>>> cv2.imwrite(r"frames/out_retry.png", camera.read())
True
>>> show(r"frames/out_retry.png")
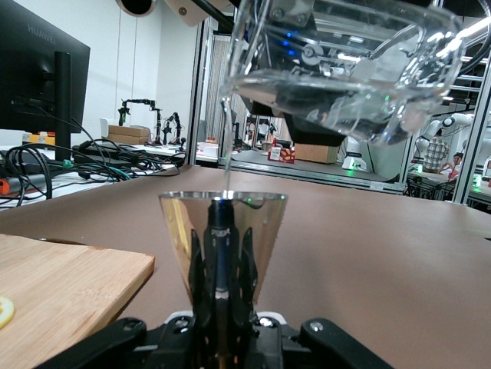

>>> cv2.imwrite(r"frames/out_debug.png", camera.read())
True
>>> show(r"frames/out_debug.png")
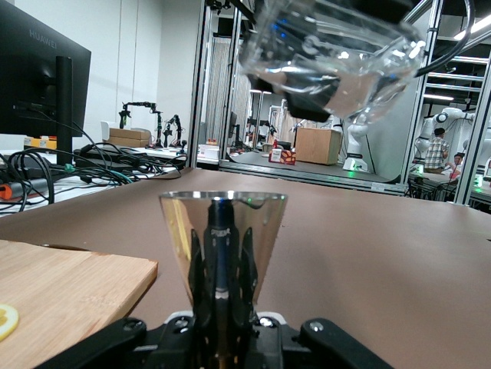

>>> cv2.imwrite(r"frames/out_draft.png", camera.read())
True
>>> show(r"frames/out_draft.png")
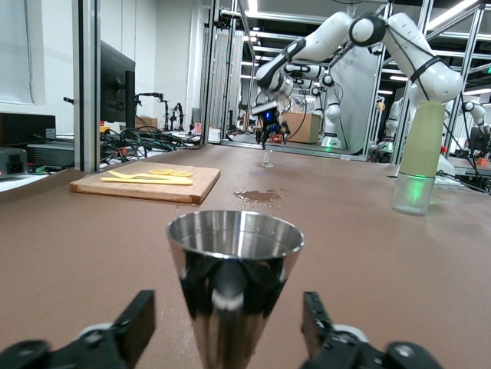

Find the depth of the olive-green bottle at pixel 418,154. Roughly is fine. 0.61m.
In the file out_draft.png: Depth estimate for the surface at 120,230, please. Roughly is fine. 0.39m.
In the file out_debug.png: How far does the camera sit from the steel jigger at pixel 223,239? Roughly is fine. 0.10m.
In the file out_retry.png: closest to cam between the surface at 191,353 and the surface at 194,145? The surface at 191,353.
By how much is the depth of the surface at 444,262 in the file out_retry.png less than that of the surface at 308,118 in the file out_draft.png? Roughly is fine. 2.66m.
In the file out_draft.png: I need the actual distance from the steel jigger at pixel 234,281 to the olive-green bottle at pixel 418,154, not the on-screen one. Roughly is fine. 0.63m.
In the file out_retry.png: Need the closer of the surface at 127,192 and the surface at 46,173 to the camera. The surface at 46,173.
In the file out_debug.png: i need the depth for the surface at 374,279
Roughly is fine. 0.40m.
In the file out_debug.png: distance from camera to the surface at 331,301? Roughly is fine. 0.33m.
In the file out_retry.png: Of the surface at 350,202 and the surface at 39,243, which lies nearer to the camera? The surface at 39,243.
